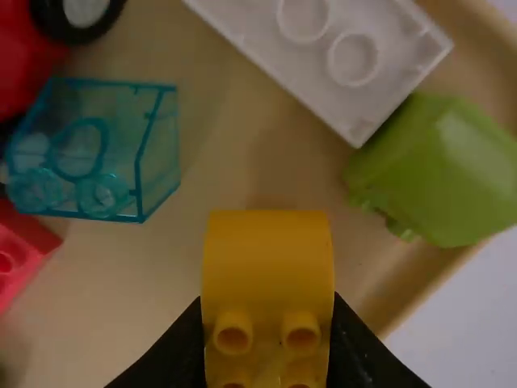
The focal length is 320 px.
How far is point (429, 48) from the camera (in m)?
0.08
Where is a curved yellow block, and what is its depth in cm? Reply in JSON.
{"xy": [266, 259], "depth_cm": 7.6}
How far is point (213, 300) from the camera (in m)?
0.07
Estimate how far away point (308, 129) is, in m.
0.10
